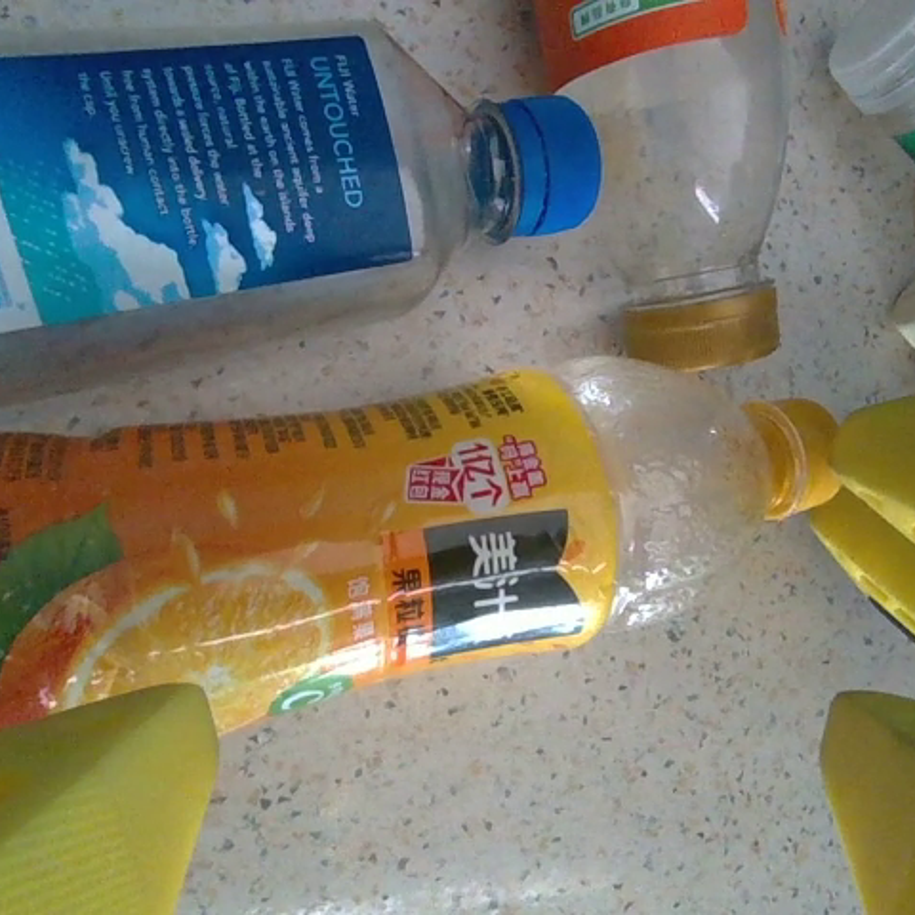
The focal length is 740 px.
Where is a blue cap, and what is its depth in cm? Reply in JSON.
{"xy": [549, 124], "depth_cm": 16.0}
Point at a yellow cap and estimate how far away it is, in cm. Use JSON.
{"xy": [689, 334], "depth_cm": 18.0}
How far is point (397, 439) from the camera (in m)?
0.14
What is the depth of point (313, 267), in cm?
13.0
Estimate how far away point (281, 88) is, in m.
0.12
